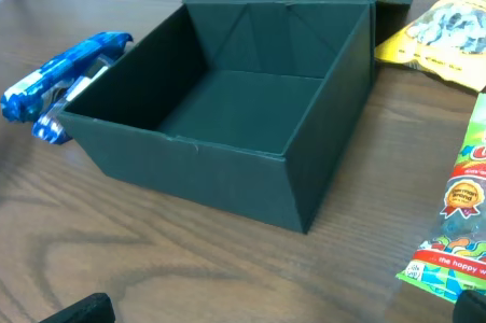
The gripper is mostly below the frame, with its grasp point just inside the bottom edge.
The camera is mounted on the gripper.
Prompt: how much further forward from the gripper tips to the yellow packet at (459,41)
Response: 272 millimetres.

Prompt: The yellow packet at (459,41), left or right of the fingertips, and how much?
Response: Right by 163 millimetres.

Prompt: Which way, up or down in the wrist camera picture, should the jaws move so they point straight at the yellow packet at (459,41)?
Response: Up.

